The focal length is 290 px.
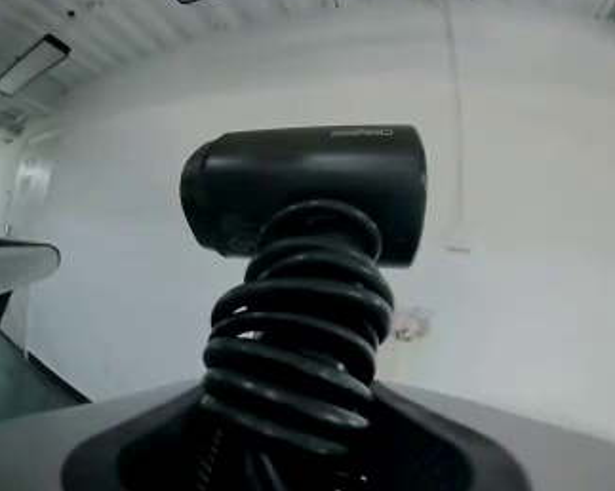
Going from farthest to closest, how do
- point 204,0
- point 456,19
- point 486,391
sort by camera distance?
point 204,0 > point 456,19 > point 486,391

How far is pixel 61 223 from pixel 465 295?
2647 mm

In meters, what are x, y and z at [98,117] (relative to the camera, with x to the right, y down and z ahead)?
(-1.707, -1.054, 1.913)

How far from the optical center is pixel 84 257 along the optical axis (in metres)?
1.65

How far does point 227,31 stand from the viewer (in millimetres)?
1601

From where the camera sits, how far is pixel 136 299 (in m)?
1.43

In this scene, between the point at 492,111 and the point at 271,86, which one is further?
the point at 271,86

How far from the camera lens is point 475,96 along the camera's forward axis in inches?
42.05

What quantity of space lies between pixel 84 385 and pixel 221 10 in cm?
256.4

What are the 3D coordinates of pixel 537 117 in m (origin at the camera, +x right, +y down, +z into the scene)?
(0.975, -0.539, 0.970)

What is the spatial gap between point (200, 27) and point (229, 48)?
330 millimetres

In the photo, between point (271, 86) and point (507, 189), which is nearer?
point (507, 189)

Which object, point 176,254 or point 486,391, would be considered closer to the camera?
point 486,391

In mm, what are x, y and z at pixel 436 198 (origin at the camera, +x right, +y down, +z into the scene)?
(503, -181, 1058)

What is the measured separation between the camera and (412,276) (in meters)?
1.04

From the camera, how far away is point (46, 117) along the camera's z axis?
7.722 feet

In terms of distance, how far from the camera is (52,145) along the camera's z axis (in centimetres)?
213.8

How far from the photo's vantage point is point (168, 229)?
1.43 m

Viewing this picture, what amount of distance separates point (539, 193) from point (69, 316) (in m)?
2.73

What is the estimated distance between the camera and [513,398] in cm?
84.7

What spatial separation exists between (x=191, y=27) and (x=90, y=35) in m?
0.88

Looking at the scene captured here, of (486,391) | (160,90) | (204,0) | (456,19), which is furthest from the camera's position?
(160,90)

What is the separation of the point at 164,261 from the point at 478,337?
1.47 m
